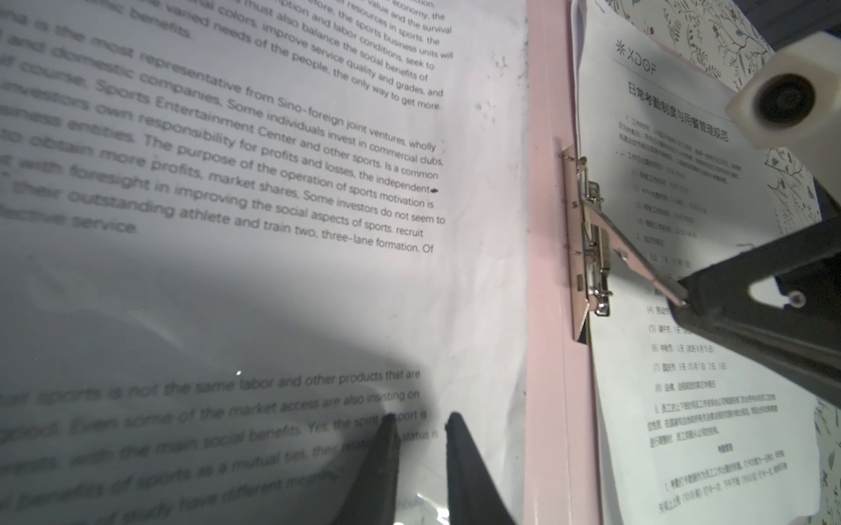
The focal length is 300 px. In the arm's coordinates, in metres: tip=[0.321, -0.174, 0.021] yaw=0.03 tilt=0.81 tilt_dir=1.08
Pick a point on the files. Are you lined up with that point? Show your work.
Files: pixel (273, 182)
Going straight down, the gripper lands at: (409, 428)
Error right in the image ≈ -0.048 m
Error up in the image ≈ 0.073 m
Image right, in the arm's axes = (cos(yaw), sin(yaw)) = (cos(0.03), sin(0.03)) = (1.000, 0.030)
Image up, in the arm's axes = (-sin(yaw), cos(yaw)) = (-0.030, 1.000)
Move = error right * image right + error up * image up = -0.048 * (1.000, 0.030) + 0.073 * (-0.030, 1.000) = (-0.050, 0.072) m
Target = tip + move = (0.321, -0.174) + (-0.050, 0.072) = (0.271, -0.102) m
Length of the move = sqrt((-0.050)^2 + 0.072^2) = 0.088 m
Lined up (within 0.02 m)? 0.088 >= 0.02, so no
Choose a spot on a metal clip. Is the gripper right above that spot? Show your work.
Metal clip: pixel (591, 236)
Going straight down, the gripper lands at: (409, 428)
Error right in the image ≈ 0.094 m
Error up in the image ≈ 0.072 m
Image right, in the arm's axes = (cos(yaw), sin(yaw)) = (cos(0.03), sin(0.03)) = (1.000, 0.030)
Image up, in the arm's axes = (-sin(yaw), cos(yaw)) = (-0.030, 1.000)
Move = error right * image right + error up * image up = 0.094 * (1.000, 0.030) + 0.072 * (-0.030, 1.000) = (0.092, 0.075) m
Target = tip + move = (0.321, -0.174) + (0.092, 0.075) = (0.413, -0.099) m
Length of the move = sqrt(0.092^2 + 0.075^2) = 0.119 m
Lined up (within 0.02 m)? 0.119 >= 0.02, so no
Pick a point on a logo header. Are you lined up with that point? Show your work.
Logo header: pixel (636, 58)
Going straight down, the gripper lands at: (409, 428)
Error right in the image ≈ 0.167 m
Error up in the image ≈ 0.201 m
Image right, in the arm's axes = (cos(yaw), sin(yaw)) = (cos(0.03), sin(0.03)) = (1.000, 0.030)
Image up, in the arm's axes = (-sin(yaw), cos(yaw)) = (-0.030, 1.000)
Move = error right * image right + error up * image up = 0.167 * (1.000, 0.030) + 0.201 * (-0.030, 1.000) = (0.161, 0.206) m
Target = tip + move = (0.321, -0.174) + (0.161, 0.206) = (0.482, 0.032) m
Length of the move = sqrt(0.161^2 + 0.206^2) = 0.261 m
Lined up (within 0.02 m)? 0.261 >= 0.02, so no
